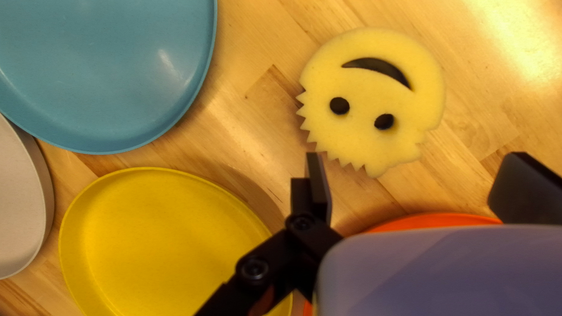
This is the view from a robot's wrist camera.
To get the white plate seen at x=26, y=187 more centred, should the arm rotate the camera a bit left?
Yes.
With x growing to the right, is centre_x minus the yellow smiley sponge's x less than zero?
Yes.
